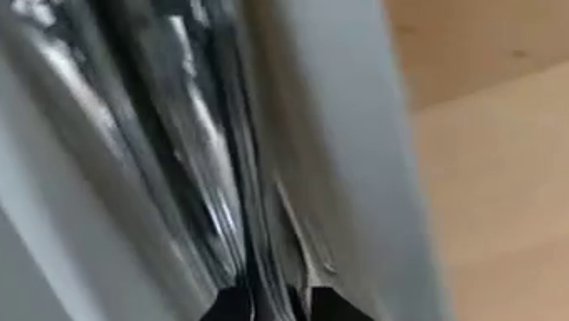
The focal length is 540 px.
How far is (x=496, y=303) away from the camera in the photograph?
0.516 ft

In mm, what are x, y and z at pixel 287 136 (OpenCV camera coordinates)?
(0, -5, 127)

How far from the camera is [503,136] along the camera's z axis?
0.433ft

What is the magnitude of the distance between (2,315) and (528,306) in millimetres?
148

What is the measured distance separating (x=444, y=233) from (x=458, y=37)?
0.164 ft

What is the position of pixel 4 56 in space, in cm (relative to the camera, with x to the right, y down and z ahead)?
(-5.9, -2.2, 11.0)

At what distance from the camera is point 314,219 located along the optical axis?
13.7 cm

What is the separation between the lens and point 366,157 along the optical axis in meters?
0.131

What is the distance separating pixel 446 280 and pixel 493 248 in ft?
0.048

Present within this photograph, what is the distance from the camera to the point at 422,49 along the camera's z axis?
0.120 metres

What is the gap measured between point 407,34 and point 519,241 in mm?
66

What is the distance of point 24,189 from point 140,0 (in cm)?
5.3

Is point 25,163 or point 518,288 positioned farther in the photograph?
point 518,288

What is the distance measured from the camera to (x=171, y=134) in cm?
12.1

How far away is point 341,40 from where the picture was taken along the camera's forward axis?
119mm

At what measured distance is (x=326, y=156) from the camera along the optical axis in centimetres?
13.0

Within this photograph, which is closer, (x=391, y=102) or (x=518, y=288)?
(x=391, y=102)

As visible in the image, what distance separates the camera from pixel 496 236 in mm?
146

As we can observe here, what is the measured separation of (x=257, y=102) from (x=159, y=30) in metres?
0.026

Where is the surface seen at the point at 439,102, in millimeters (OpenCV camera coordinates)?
(34, -12, 126)
